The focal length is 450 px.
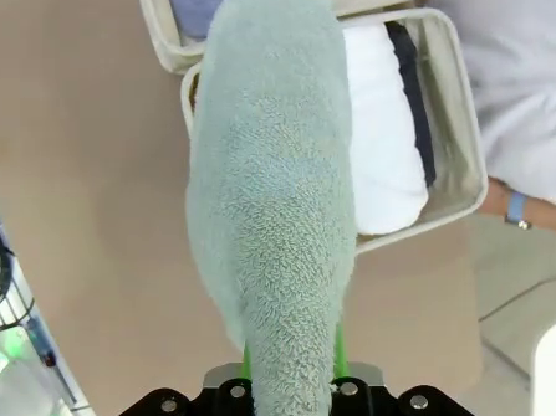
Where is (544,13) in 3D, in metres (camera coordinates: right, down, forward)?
(0.282, -0.210, 0.391)

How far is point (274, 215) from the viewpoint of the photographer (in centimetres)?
12.3

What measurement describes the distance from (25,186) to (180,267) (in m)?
0.224

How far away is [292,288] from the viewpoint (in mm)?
113

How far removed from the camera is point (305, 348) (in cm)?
10.4

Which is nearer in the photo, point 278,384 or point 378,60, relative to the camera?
point 278,384

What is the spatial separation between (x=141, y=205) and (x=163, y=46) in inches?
8.59

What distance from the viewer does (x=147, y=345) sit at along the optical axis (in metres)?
0.567

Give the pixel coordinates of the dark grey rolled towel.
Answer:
(411, 99)

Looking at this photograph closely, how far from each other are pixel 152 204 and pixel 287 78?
0.416 metres

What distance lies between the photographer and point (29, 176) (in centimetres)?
50.1

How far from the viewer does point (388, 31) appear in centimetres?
43.3

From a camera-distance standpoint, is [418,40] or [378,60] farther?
[418,40]

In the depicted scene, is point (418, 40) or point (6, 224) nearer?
point (418, 40)

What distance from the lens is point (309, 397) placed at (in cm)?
9.6

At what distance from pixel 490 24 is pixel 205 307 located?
49.8 cm

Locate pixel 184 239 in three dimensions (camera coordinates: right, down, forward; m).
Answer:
(-0.115, 0.038, 0.547)

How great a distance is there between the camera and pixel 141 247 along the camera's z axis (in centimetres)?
54.1
